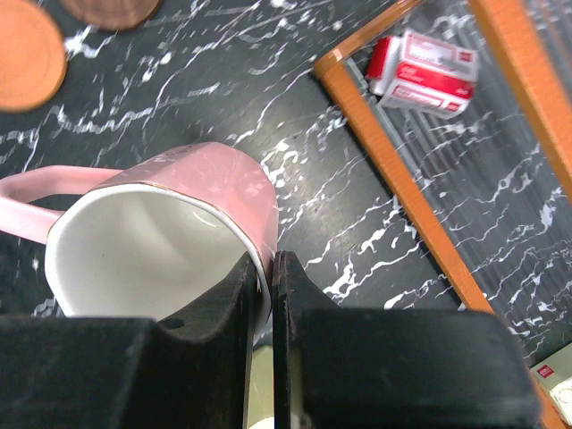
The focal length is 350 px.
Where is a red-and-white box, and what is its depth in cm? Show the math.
Location: (417, 71)
Endpoints: (370, 60), (473, 92)
Apparent size = sqrt((473 - 370)^2 + (92 - 60)^2) = 108 px
True size ≈ 8.9 cm
Distance from the camera = focal length * true size / apparent size = 350 * 8.9 / 108 = 28.8 cm
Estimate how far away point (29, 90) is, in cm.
28.6
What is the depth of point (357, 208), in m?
0.341
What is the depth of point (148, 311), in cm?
15.9
